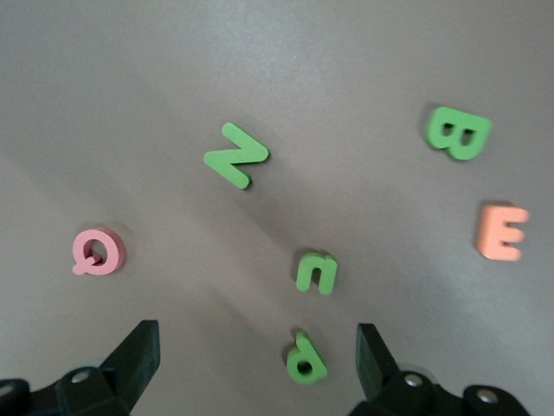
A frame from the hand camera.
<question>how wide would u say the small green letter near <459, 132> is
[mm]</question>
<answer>I'd say 33 mm.</answer>
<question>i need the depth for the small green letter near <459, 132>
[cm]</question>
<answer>About 18.7 cm.</answer>
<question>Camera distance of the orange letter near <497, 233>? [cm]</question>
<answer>The orange letter near <497, 233> sits about 19.6 cm away.</answer>
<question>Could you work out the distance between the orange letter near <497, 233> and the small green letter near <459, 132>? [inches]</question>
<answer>Best guess: 2.5 in.</answer>
